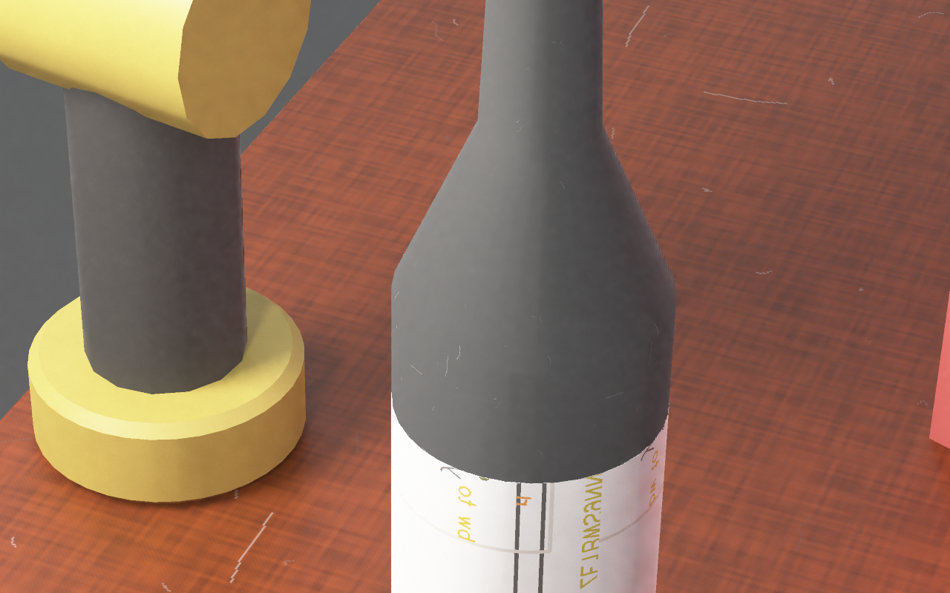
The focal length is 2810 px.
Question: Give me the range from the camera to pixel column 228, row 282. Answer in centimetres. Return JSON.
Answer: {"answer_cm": 94.6}

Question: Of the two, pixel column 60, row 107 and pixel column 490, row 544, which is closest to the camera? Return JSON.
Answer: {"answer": "pixel column 490, row 544"}

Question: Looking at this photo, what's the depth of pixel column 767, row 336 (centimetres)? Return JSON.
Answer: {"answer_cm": 104.8}

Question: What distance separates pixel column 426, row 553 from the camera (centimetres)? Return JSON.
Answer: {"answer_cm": 76.8}

